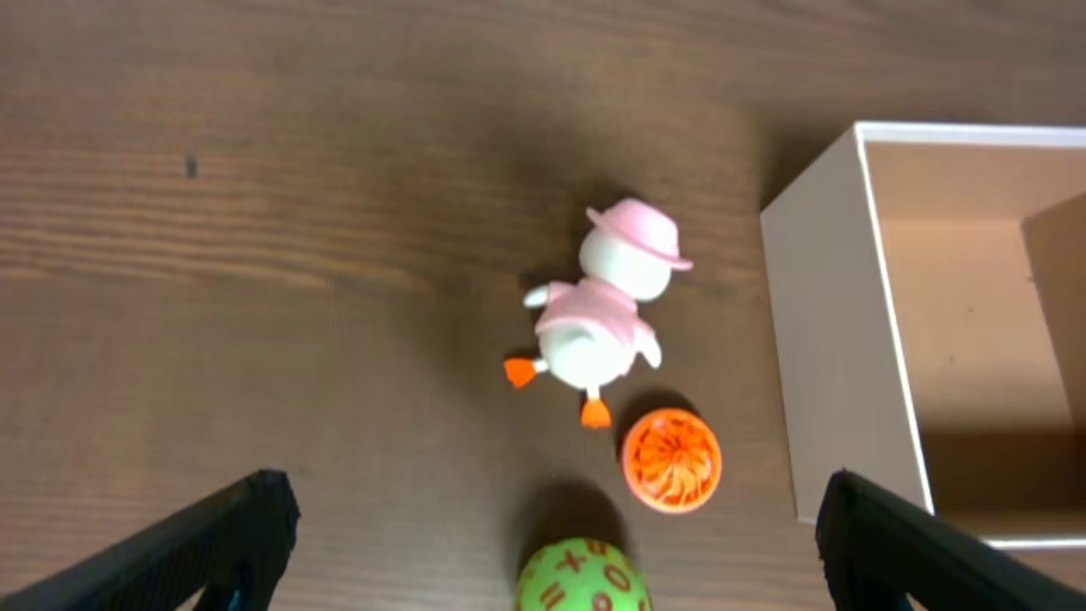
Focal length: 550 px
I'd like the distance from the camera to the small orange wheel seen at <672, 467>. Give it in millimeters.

Somewhere near 283 millimeters.

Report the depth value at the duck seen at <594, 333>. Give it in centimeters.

27.3 centimeters or so.

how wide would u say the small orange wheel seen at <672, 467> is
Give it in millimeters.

The small orange wheel seen at <672, 467>: about 52 millimeters.

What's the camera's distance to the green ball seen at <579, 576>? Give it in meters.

Depth: 0.237 meters.

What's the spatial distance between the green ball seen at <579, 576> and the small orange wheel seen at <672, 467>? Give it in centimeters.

About 7.6 centimeters apart.

